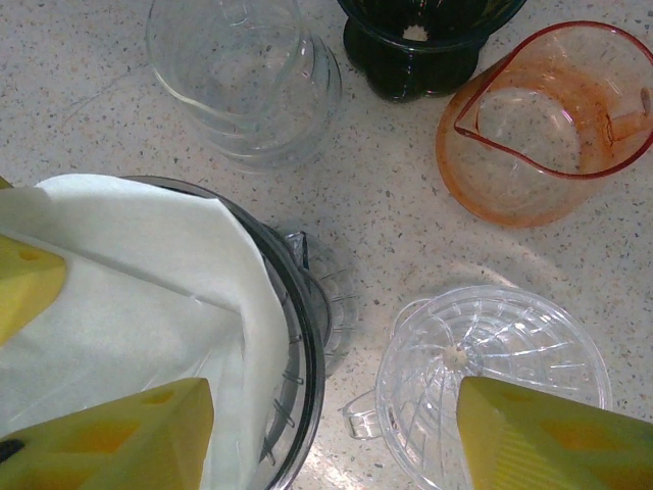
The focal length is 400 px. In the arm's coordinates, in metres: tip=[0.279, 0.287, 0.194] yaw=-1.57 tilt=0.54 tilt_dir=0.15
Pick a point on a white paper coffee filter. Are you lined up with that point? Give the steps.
White paper coffee filter: pixel (198, 244)
Where the gripper would land: (356, 318)
Error right in the image ≈ -0.033 m
Error up in the image ≈ 0.037 m
Image right, in the arm's axes = (cos(yaw), sin(yaw)) = (cos(-1.57), sin(-1.57)) = (0.001, -1.000)
Image up, in the arm's axes = (-sin(yaw), cos(yaw)) = (1.000, 0.001)
Move = error right × image right + error up × image up = -0.033 × (0.001, -1.000) + 0.037 × (1.000, 0.001) = (0.037, 0.033) m
Target = tip + move = (0.279, 0.287) + (0.037, 0.033) = (0.316, 0.320) m
Distance to move = √(0.037² + 0.033²) = 0.050 m
Lined up (within 0.02 m)? 0.050 ≥ 0.02, so no
